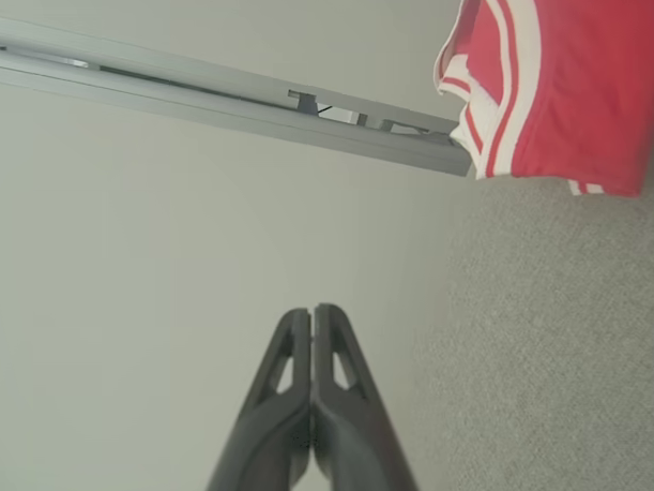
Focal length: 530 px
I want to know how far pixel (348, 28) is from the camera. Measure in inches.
About 24.6 inches
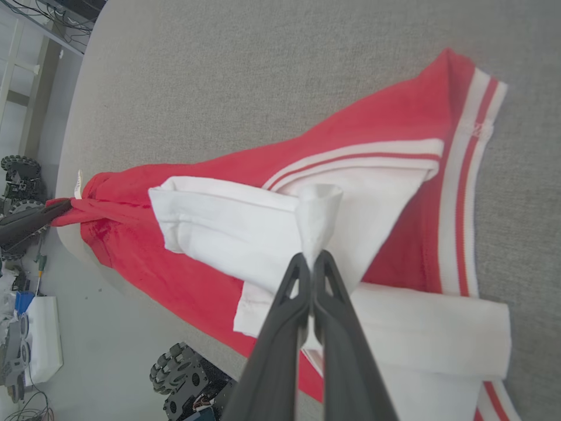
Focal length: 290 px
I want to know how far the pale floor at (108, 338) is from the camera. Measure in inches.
About 43.6 inches
